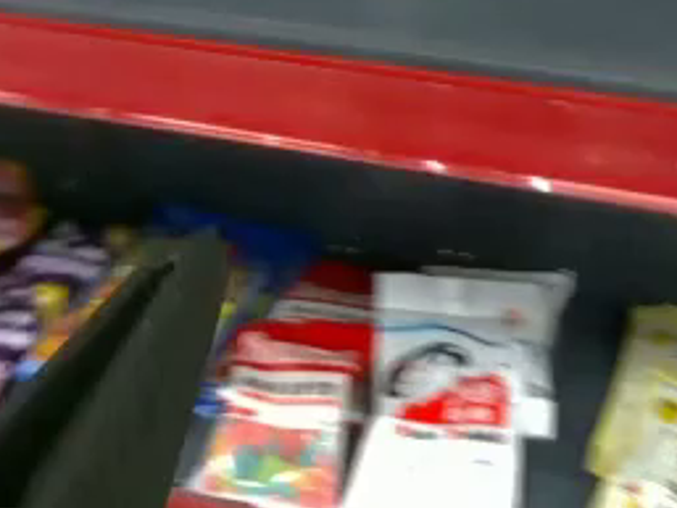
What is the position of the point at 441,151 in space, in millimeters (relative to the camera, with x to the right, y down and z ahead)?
(42, -41, 346)

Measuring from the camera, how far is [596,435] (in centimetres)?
69.1

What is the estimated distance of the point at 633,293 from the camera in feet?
2.604

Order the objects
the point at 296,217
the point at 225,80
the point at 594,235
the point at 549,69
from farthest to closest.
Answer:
the point at 296,217
the point at 594,235
the point at 225,80
the point at 549,69

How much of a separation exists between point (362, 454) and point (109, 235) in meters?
0.409

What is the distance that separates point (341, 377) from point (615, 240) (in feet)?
0.901

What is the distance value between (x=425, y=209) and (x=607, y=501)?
0.329 metres

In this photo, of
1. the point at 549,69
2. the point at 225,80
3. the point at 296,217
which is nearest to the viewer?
the point at 549,69

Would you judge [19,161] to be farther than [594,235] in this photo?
Yes

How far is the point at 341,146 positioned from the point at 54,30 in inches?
5.40

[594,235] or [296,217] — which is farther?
[296,217]

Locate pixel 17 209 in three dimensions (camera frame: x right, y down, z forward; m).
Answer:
(-0.343, -0.048, 1.034)

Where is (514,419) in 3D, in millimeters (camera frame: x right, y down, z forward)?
(141, 131, 674)

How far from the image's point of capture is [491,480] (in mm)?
649

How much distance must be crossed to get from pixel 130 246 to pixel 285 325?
0.721 feet

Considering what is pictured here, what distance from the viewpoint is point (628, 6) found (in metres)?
0.361

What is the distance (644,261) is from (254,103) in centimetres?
50.2

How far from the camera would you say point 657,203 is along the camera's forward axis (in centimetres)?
31.6

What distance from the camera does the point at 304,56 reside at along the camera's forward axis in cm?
35.9

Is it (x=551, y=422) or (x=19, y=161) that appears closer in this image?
(x=551, y=422)

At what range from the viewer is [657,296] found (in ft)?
2.574

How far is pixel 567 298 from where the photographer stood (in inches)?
31.97

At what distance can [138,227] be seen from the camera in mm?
963
